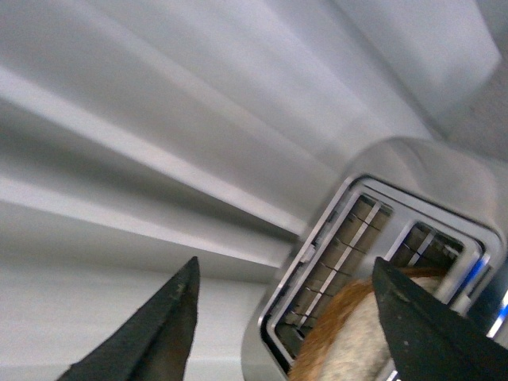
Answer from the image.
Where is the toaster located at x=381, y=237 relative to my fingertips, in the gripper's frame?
right 3.3 in, down 2.8 in, forward 4.2 in

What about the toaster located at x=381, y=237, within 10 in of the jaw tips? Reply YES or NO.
YES

